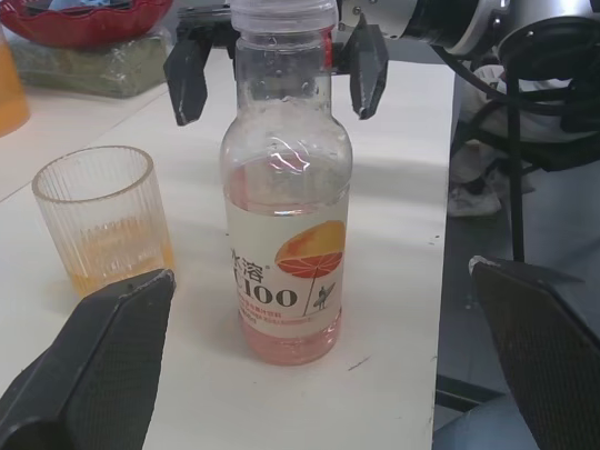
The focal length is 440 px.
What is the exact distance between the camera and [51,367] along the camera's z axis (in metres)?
0.059

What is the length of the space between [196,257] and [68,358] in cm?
27.3

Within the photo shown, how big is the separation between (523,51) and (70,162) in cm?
30.3

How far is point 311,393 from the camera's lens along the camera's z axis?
0.233m

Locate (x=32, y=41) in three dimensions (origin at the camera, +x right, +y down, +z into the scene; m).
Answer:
(-0.357, -0.245, 0.572)

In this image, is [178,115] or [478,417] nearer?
[178,115]

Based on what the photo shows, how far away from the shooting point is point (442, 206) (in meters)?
0.382

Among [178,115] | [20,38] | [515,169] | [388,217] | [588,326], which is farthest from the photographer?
[515,169]

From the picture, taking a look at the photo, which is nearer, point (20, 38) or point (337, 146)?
point (337, 146)

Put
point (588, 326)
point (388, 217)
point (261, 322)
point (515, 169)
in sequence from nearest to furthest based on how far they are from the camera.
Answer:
1. point (588, 326)
2. point (261, 322)
3. point (388, 217)
4. point (515, 169)

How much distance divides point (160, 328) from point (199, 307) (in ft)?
0.677

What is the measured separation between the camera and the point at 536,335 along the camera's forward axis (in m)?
0.077

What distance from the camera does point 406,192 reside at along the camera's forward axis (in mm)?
401

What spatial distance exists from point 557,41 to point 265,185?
22.3cm

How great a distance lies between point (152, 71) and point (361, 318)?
516mm

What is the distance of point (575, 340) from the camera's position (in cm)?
6.8

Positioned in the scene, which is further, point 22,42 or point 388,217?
point 22,42

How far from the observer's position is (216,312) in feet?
0.932

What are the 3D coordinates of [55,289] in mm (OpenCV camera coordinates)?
(-173, 45, 300)

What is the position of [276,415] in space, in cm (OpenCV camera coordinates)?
(-1.2, 9.8, 22.4)

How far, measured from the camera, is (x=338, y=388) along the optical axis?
0.774 feet

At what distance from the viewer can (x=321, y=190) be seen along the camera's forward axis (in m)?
0.200

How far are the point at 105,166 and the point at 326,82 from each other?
0.165 metres
